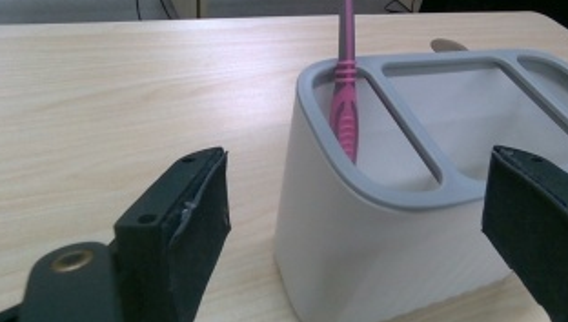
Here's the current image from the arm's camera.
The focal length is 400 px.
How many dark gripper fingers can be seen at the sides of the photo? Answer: There are two gripper fingers.
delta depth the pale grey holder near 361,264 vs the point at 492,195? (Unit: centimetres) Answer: ~4.9 centimetres
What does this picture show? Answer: A pink toothbrush-like item stands in a white, grey-rimmed holder with compartments on a light wooden surface, with dark gripper fingers on either side.
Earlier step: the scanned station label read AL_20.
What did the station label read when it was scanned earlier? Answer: AL_20
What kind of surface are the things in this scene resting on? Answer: They are on a light, wood-grained tabletop.
